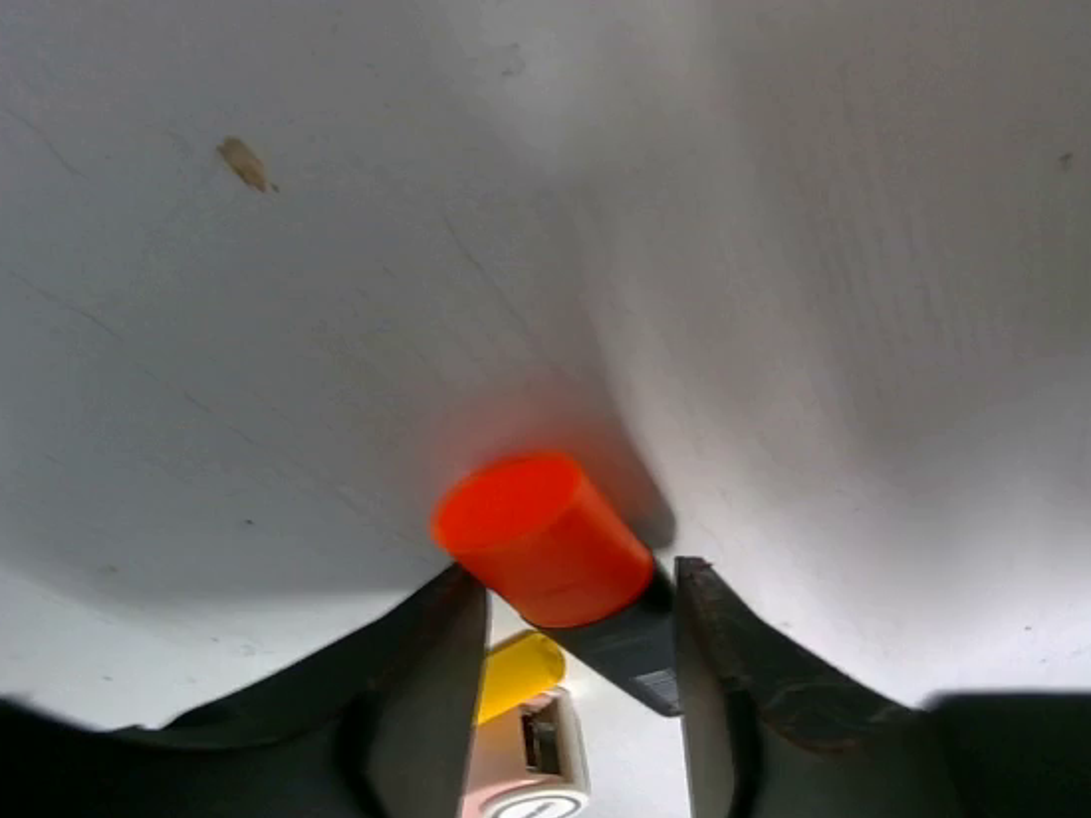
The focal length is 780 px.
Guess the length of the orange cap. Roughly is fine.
Estimated 3 centimeters.

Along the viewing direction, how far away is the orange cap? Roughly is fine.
About 12 centimeters from the camera.

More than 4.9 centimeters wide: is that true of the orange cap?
No.

